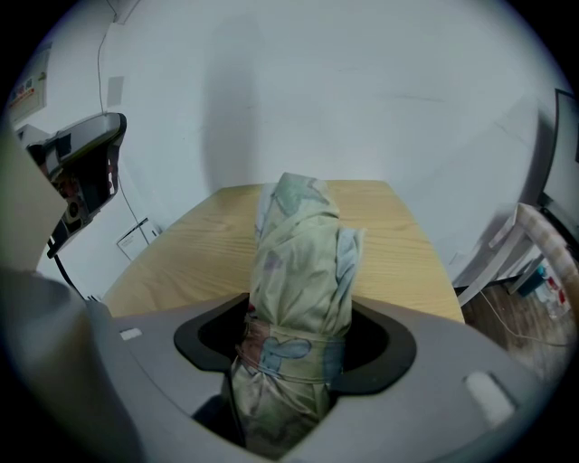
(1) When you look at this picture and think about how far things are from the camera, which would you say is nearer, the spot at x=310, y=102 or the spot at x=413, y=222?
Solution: spot at x=413, y=222
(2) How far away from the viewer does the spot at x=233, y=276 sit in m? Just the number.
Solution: 0.17
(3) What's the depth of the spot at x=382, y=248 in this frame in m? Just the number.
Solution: 0.17
